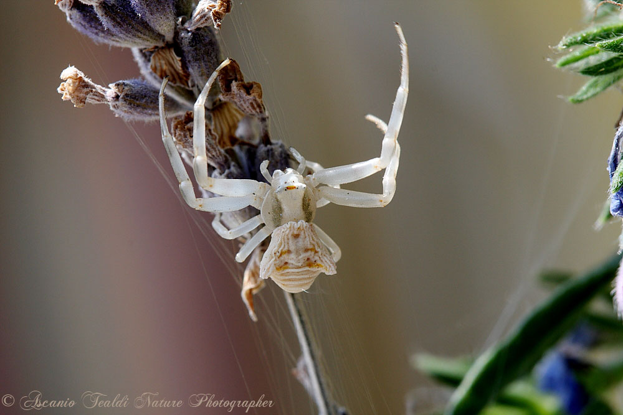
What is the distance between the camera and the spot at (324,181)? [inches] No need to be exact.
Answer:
Its depth is about 2in.
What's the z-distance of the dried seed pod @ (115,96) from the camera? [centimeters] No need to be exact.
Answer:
Around 5cm.
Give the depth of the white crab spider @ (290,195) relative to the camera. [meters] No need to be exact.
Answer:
The camera is 0.06m from the white crab spider @ (290,195).
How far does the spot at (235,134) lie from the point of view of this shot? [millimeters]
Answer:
Maybe 50mm.
